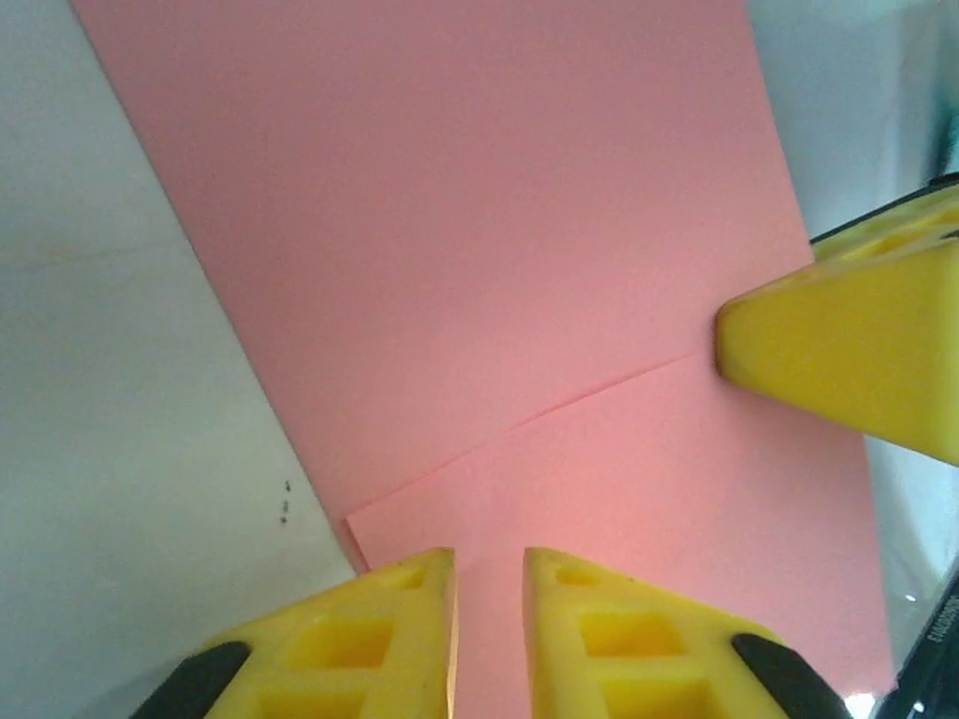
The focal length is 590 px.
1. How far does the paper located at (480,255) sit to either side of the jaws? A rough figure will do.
2 millimeters to the left.
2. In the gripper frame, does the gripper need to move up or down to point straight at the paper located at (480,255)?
Up.
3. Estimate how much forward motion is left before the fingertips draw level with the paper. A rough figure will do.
About 39 millimeters.
